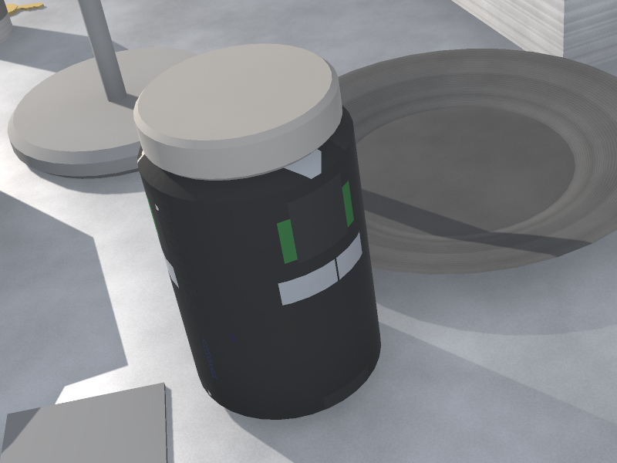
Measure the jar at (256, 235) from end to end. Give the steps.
Actual size ≈ 13.9 cm
Edge pixels: (233, 46), (280, 419)
Size in pixels = √((280 − 233)² + (419 − 46)²) = 376 px
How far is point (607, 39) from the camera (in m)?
0.552
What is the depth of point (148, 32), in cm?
68.7
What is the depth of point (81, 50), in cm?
67.8
